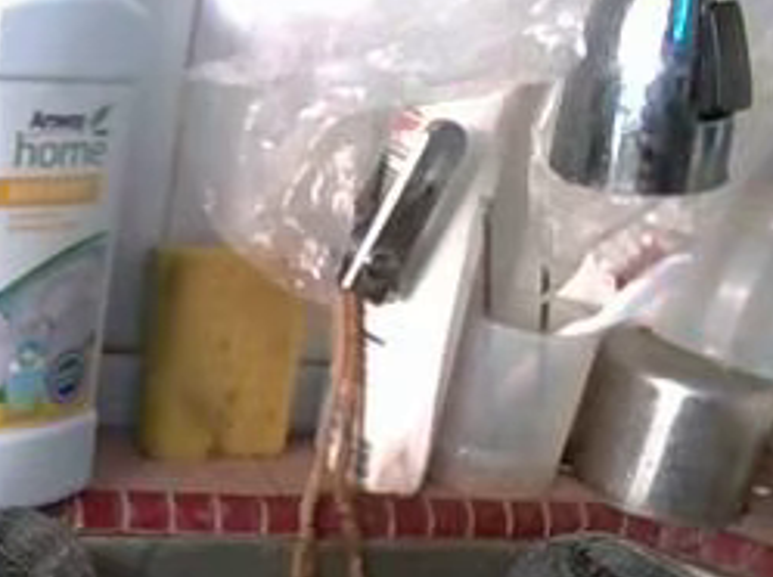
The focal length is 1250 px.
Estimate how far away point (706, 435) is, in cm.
57.1
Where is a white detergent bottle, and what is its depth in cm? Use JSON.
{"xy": [10, 57], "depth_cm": 39.6}
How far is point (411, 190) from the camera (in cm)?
47.1
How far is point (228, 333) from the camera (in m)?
0.532
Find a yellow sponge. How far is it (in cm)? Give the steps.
Position in the image: (225, 336)
Edge pixels: (214, 453), (232, 252)
Size in pixels = √((232 − 214)² + (453 − 252)²) = 202 px
Actual size ≈ 9.0 cm
Distance from the camera = focal length × actual size / size in pixels = 1250 × 9.0 / 202 = 55.7 cm
